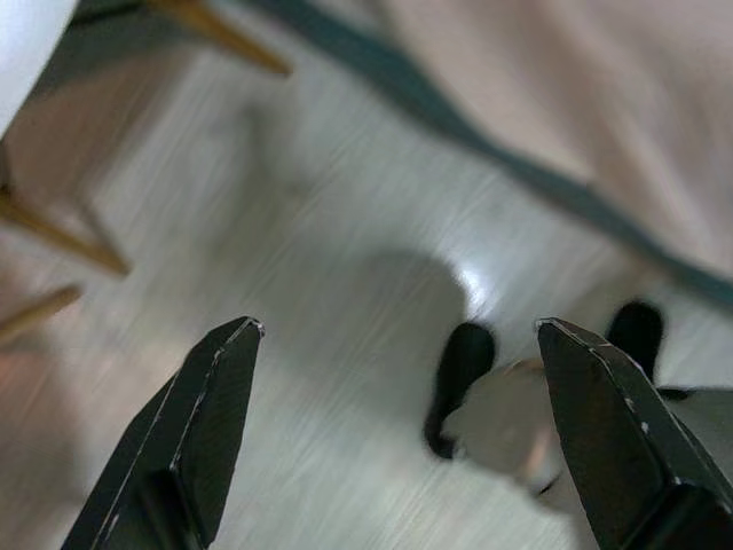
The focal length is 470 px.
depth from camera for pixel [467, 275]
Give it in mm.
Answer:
675
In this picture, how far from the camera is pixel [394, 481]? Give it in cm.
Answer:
67.9
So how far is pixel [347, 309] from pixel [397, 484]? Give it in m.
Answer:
0.265
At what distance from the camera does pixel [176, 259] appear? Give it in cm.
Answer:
67.6
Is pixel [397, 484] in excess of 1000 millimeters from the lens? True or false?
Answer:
false
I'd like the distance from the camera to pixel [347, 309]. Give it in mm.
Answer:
672
